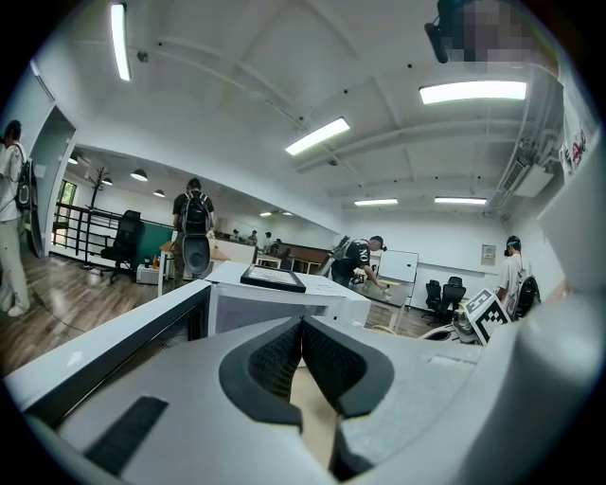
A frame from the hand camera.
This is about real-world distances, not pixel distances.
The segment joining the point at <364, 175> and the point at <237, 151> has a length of 3.3 meters.
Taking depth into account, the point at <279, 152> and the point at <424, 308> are 6.2 meters apart.
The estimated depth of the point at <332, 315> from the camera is 0.4 meters.
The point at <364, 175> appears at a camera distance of 3.6 meters.
